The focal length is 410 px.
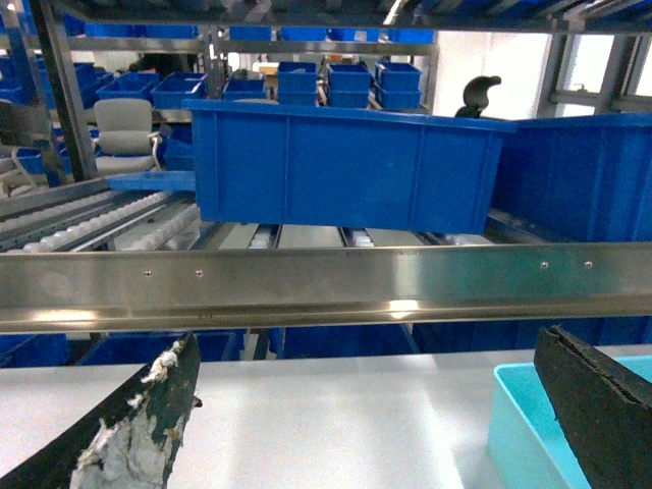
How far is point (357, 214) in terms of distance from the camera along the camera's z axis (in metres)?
0.62

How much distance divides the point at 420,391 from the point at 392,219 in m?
0.25

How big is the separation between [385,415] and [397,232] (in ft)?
0.89

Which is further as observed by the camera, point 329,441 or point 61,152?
point 61,152

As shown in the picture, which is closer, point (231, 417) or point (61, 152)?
point (231, 417)

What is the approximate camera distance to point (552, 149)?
595 millimetres

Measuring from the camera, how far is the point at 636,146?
47.6 cm

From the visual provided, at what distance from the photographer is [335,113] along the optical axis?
0.55 metres

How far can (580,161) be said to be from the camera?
53.9 cm

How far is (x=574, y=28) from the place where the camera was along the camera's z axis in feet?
3.31

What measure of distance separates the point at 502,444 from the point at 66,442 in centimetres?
42.2

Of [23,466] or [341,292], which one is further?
[341,292]

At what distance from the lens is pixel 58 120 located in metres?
1.05

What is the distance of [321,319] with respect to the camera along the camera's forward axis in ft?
1.66

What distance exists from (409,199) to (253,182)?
0.751ft

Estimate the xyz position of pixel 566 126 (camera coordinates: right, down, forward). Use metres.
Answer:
(0.313, -0.172, 0.552)

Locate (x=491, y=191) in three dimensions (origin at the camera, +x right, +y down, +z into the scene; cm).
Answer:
(23.8, -9.7, 62.4)

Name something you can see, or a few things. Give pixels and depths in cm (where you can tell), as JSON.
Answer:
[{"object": "tub", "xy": [530, 429], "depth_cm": 33.8}, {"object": "shelf", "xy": [93, 214]}]
